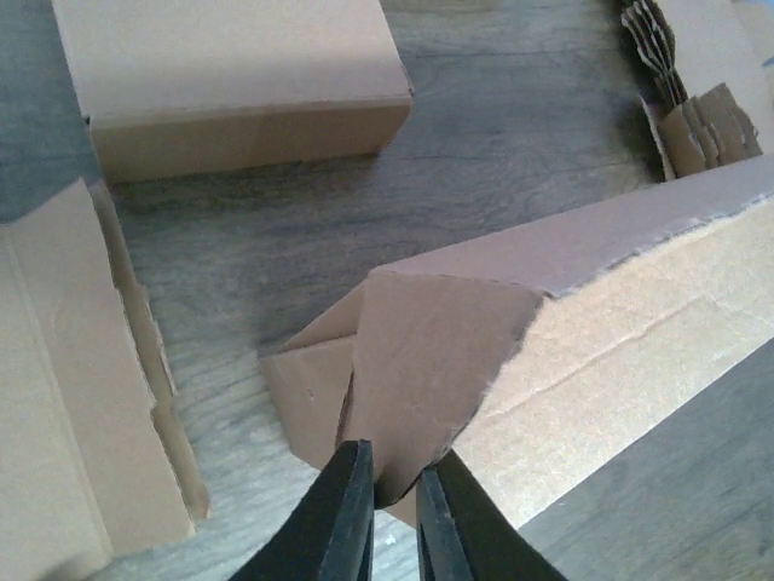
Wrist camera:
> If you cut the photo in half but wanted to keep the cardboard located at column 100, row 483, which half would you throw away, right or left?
Right.
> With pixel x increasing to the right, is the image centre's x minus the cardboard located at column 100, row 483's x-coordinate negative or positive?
Positive.
